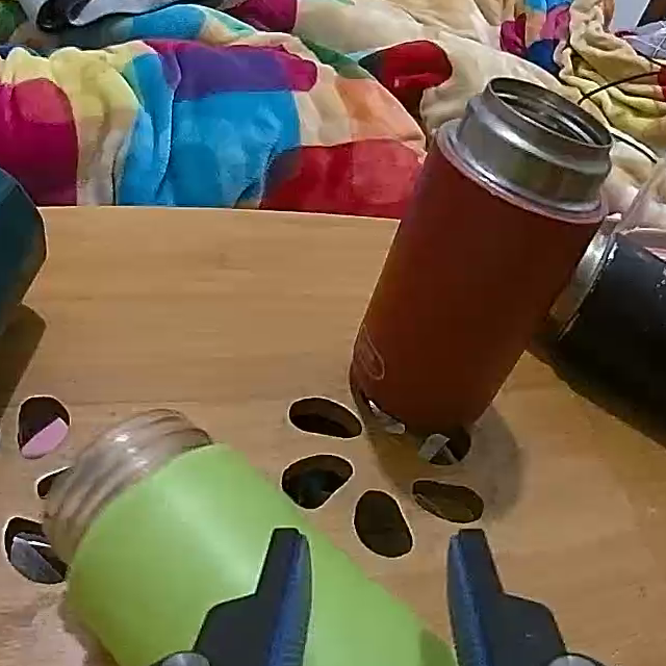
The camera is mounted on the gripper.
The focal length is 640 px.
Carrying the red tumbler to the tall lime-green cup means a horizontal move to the left in the frame.
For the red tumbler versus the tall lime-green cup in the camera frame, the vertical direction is up.
